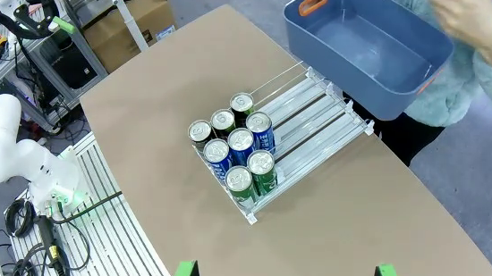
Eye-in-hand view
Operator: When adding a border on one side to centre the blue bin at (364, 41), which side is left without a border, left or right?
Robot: Left
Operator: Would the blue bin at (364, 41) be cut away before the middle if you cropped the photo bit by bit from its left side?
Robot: No
